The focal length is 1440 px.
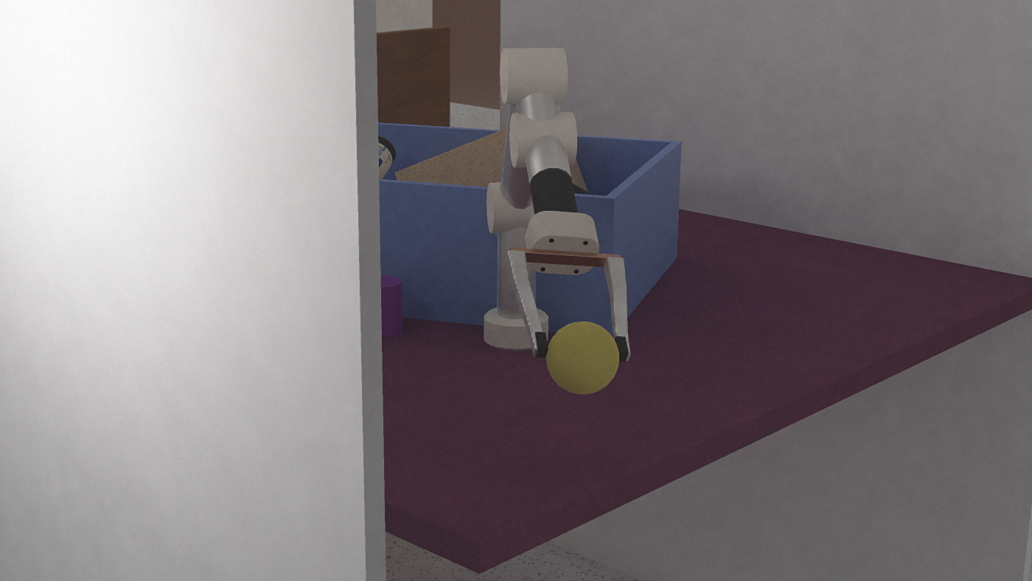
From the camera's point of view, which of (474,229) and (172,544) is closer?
(172,544)

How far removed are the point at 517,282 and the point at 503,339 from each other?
309 mm

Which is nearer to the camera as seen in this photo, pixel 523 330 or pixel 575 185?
pixel 523 330

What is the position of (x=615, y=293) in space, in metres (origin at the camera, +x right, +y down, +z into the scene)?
(0.095, 0.002, 1.379)

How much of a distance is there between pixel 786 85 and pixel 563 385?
1052 mm

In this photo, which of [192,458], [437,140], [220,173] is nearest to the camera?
[220,173]

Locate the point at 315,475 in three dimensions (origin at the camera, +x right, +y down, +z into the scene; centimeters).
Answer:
(-15.3, 14.1, 110.3)

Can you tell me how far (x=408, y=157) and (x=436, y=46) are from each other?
58.9 centimetres

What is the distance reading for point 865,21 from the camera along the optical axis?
209.6 centimetres

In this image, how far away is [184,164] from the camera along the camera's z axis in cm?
114.1

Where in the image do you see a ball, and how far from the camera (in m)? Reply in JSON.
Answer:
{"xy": [582, 357], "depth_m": 1.287}

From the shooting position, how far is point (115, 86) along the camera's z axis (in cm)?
118.7

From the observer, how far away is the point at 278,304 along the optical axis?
3.584 ft

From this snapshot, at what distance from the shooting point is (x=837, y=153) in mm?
2171

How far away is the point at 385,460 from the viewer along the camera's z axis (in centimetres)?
135.5

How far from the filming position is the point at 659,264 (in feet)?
6.449

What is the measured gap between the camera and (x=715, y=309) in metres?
1.840

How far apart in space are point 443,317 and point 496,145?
0.256 meters
